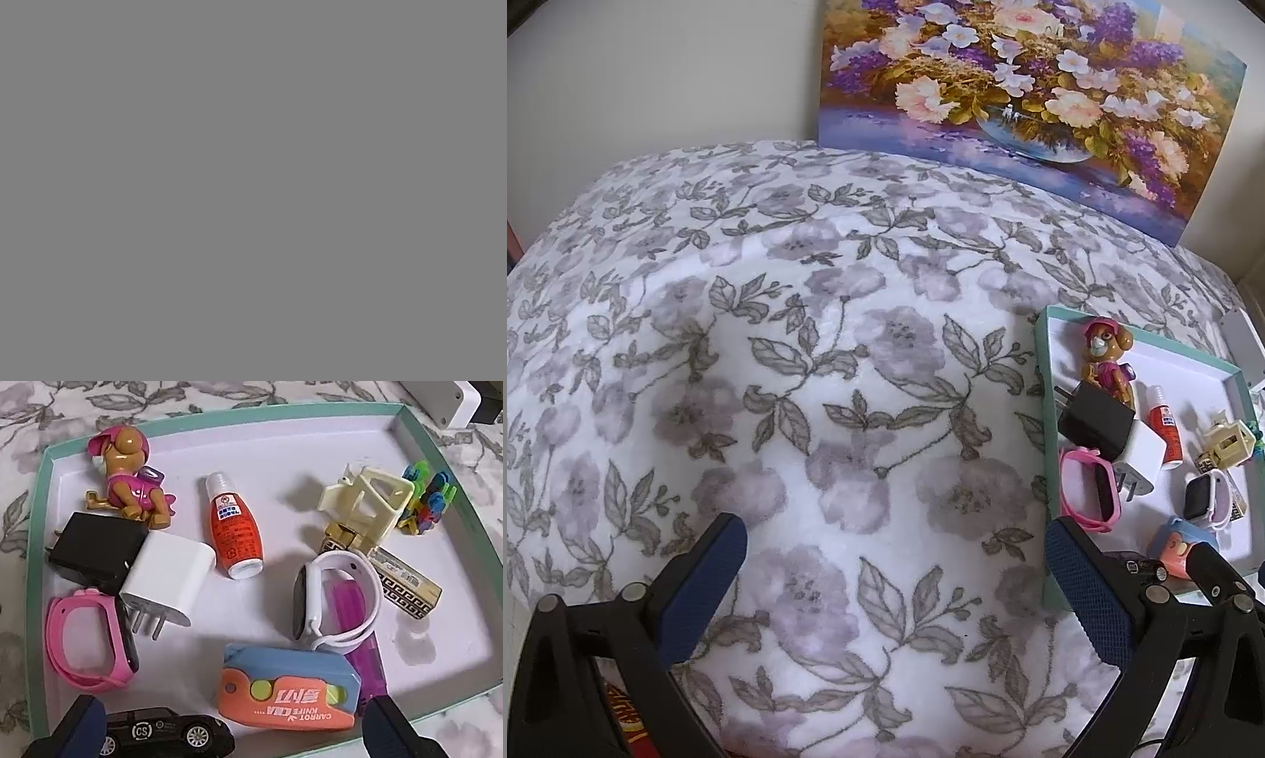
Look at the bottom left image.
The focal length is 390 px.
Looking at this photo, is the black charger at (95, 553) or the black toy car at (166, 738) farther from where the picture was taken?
The black charger

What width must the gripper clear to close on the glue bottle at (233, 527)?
Roughly 0.028 m

